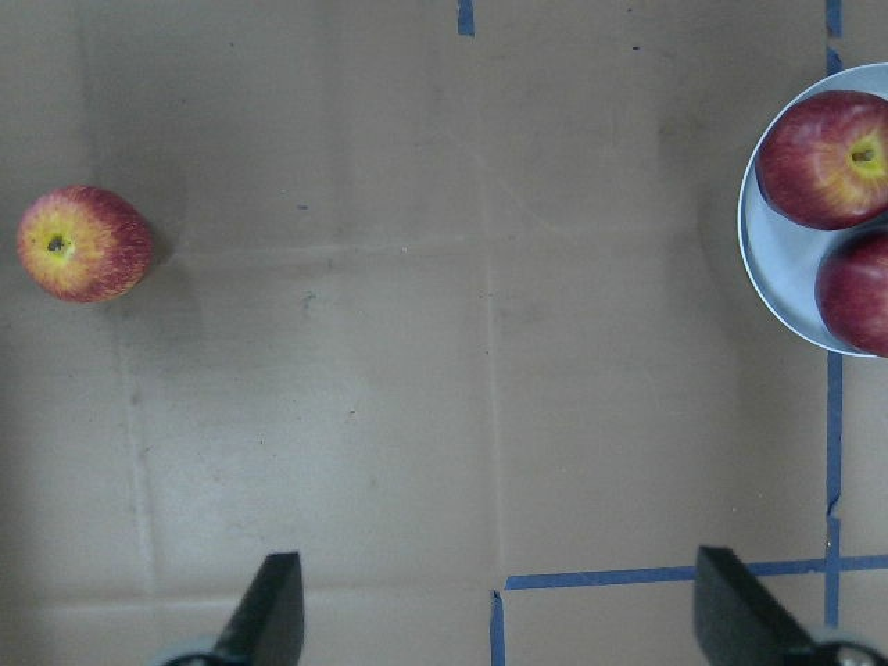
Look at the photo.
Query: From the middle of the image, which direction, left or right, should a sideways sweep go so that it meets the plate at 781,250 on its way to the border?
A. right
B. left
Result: A
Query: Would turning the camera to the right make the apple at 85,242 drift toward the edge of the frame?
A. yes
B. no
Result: A
